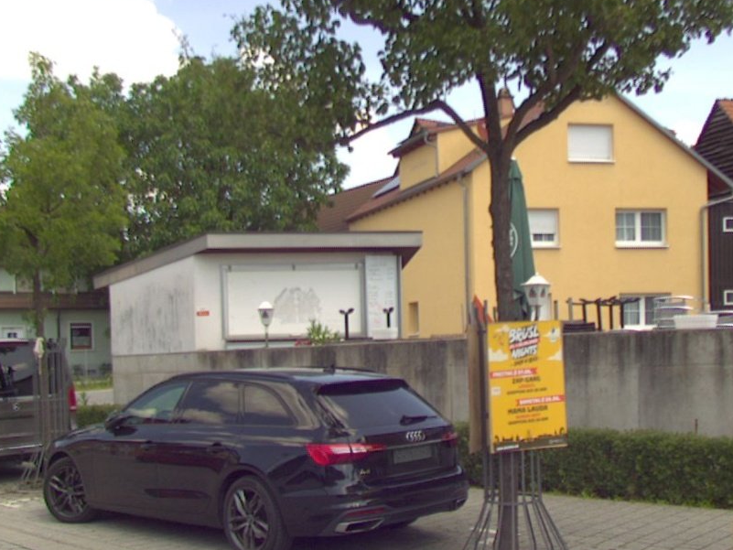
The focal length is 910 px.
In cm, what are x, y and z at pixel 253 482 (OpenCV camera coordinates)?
(-84, 149, 663)

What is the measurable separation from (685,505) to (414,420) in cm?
341

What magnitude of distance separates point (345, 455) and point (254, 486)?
31.0 inches

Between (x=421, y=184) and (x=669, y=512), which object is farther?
(x=421, y=184)

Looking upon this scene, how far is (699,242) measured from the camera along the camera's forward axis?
31427 millimetres

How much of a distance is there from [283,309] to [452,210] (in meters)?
16.3

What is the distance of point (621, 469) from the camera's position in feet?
29.8

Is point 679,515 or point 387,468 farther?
point 679,515

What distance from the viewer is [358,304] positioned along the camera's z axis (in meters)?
15.9

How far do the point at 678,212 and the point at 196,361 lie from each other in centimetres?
2099

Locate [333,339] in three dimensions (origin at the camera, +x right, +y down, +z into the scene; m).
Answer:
(-0.50, 0.97, 13.86)

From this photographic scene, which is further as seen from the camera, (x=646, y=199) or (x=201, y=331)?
(x=646, y=199)

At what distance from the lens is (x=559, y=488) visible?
9.50 meters

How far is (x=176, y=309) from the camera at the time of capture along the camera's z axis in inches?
629

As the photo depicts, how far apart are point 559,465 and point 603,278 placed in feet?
72.1

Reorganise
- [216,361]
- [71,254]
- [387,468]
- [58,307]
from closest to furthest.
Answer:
[387,468], [71,254], [216,361], [58,307]

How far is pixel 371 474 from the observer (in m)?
6.46

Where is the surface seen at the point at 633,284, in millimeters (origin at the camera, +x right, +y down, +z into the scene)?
(8916, 318, 30819)

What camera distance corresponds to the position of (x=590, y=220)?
3066cm

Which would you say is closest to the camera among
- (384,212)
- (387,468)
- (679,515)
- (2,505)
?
(387,468)

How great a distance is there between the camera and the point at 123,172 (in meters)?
12.0

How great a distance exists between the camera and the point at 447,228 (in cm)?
3155

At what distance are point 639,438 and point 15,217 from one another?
285 inches
